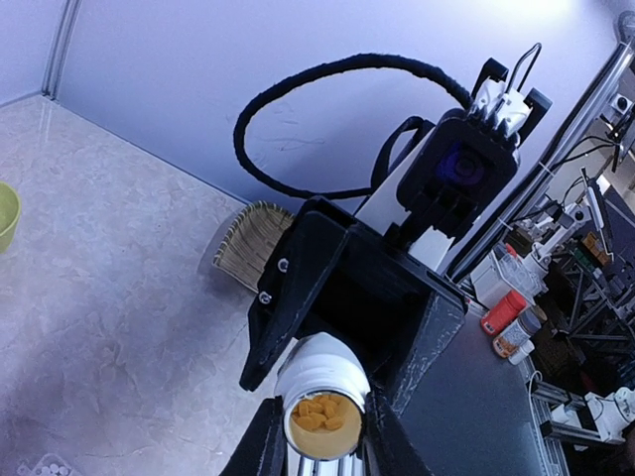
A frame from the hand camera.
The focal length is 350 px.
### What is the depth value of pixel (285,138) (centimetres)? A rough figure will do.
64 cm

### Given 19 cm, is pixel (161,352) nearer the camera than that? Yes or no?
no

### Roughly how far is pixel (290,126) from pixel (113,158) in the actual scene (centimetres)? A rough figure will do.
33 cm

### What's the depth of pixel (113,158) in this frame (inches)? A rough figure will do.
21 in

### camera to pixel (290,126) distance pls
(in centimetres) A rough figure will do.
63 cm

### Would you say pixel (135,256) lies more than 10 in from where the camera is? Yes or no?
yes

